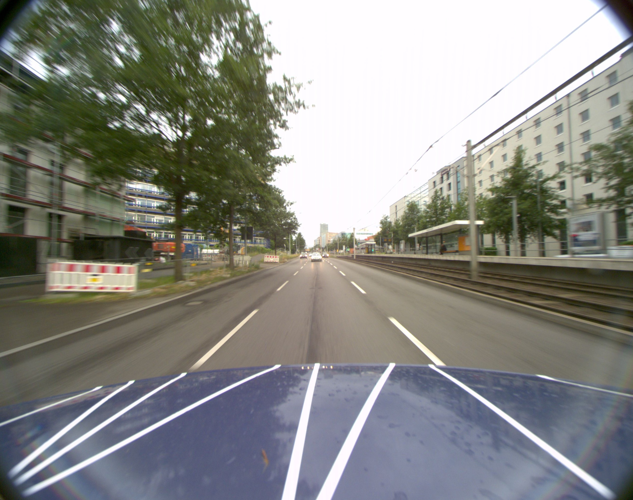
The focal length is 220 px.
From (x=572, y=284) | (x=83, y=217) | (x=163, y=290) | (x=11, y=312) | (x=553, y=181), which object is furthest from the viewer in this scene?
(x=553, y=181)

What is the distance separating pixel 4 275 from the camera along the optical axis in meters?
10.1

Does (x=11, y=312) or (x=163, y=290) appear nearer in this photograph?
(x=11, y=312)

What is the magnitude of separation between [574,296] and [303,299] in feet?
31.3

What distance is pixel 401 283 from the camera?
34.2 ft

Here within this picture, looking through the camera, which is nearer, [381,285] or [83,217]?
[381,285]

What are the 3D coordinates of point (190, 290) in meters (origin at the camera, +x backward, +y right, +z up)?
(-9.48, -5.41, -1.60)

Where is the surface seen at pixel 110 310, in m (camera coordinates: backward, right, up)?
(-6.51, -6.06, -1.70)

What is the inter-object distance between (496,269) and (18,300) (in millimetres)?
23219

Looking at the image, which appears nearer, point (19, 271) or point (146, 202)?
point (19, 271)

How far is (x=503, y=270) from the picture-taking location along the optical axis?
575 inches

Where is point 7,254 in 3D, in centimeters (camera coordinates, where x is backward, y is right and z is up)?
(-1001, -1399, -8)

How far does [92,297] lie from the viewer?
24.6ft

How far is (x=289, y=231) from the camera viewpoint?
3380cm

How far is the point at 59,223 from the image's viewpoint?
15456mm

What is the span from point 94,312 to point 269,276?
375 inches

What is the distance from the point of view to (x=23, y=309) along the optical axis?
614 cm

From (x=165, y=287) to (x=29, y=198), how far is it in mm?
12037

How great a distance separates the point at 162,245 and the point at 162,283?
19.4 m

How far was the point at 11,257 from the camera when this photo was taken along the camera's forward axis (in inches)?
397

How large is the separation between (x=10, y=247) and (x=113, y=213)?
911 cm

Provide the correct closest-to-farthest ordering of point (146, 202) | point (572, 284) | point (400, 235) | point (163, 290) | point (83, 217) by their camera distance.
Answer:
1. point (163, 290)
2. point (572, 284)
3. point (83, 217)
4. point (146, 202)
5. point (400, 235)

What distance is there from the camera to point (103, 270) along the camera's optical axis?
7.19 meters
